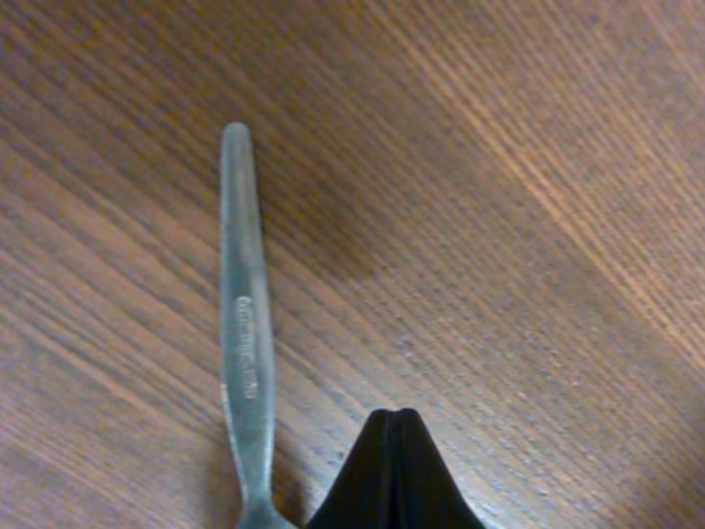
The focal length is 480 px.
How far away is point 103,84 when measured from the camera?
0.361 ft

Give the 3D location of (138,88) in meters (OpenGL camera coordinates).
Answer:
(-0.047, 0.039, -0.111)

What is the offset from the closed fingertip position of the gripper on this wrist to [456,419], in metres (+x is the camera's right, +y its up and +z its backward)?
(0.020, -0.009, -0.034)

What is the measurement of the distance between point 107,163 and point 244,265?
0.037 metres

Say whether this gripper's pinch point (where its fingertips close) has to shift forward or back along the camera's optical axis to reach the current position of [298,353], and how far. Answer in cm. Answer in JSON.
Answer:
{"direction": "forward", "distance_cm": 2.7}

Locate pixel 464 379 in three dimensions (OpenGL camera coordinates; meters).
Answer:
(0.031, -0.031, -0.127)

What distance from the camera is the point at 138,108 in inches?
4.38

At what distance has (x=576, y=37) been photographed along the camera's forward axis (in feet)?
0.384

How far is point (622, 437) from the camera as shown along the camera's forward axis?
0.134 m

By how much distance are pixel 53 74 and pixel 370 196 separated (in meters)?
0.074

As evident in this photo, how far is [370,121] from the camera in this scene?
0.380 feet

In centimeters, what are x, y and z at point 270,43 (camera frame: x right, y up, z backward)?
(-1.8, 5.1, -11.2)

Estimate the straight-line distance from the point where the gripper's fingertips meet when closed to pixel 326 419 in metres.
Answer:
0.035

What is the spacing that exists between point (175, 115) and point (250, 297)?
45 mm

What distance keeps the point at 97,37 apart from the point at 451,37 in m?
0.080

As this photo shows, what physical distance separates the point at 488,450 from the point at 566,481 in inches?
1.09

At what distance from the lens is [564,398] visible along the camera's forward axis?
0.131 meters

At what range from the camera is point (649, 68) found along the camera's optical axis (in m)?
0.120

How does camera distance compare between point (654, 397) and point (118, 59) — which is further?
point (654, 397)

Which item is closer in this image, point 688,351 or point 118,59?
point 118,59

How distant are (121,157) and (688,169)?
5.76 inches

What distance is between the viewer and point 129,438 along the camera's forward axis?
122 mm

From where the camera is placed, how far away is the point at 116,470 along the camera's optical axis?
122 millimetres

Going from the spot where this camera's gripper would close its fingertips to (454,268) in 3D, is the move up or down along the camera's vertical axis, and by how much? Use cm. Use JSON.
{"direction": "up", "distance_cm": 3.3}
